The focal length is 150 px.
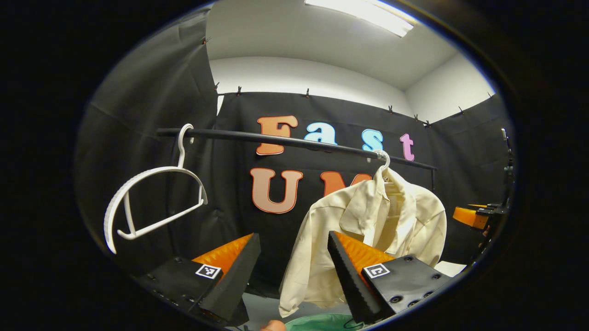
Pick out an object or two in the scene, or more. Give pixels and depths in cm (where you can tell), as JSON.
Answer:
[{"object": "cream shirt", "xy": [368, 230], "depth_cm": 27.1}, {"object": "empty white hanger", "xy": [152, 202]}, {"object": "black rail", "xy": [294, 141], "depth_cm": 26.6}]

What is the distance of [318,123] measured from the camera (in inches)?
36.35

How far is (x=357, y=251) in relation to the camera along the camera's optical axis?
90 millimetres

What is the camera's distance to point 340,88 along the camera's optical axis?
147.0cm

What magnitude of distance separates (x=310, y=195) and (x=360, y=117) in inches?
28.60

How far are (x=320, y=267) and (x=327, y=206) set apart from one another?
202 mm

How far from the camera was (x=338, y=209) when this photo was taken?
0.338m

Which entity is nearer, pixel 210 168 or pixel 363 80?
pixel 210 168

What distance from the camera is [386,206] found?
0.930 ft

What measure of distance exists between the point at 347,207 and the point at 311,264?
215mm

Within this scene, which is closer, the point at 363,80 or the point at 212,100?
the point at 212,100

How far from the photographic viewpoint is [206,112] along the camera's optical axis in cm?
74.3

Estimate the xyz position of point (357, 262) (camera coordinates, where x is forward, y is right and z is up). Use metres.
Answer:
(0.075, 0.043, -0.074)

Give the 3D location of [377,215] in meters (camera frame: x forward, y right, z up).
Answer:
(0.281, 0.188, -0.124)

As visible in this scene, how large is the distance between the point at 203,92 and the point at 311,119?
733mm

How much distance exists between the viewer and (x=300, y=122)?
3.053 ft

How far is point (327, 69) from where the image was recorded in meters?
1.506

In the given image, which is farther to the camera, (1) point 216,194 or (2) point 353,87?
(2) point 353,87
